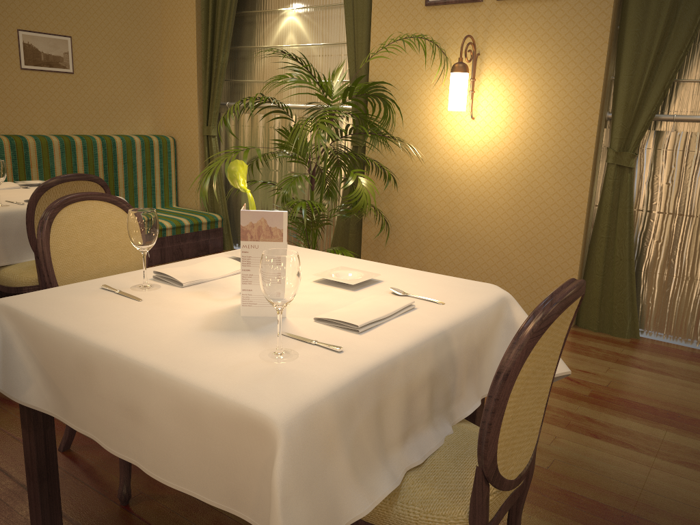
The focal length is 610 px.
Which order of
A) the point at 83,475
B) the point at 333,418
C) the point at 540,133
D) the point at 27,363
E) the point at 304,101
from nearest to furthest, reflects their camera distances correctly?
the point at 333,418, the point at 27,363, the point at 83,475, the point at 540,133, the point at 304,101

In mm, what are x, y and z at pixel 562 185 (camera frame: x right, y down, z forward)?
(1323, -479, 3778)

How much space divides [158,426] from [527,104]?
328 cm

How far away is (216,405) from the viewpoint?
3.69 ft

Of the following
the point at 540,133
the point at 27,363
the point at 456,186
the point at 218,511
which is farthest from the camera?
the point at 456,186

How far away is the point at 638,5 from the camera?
3.39 metres

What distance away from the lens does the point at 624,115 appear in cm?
352

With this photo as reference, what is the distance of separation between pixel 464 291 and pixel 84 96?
4.46m

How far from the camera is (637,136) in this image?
3.51 metres

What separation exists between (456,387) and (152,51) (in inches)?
200

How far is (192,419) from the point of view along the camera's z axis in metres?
1.17

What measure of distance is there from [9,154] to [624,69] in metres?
4.28

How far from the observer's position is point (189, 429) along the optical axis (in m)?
1.18

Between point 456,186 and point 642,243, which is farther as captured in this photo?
point 456,186

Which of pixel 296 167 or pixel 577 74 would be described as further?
pixel 296 167

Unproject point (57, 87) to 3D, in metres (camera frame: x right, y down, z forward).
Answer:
(-2.39, -1.43, 4.95)

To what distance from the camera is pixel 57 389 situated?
1.46 meters

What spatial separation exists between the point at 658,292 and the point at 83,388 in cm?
343

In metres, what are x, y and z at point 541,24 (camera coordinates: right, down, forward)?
(1.17, -1.45, 3.69)

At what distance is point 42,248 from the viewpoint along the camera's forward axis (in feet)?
6.80

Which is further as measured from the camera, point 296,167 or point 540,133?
point 296,167

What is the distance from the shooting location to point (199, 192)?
5.74 meters

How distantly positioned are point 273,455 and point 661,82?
3.28m
